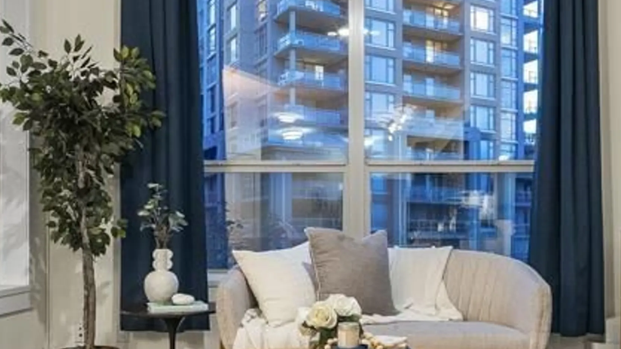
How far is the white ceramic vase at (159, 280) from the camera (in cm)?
286.3
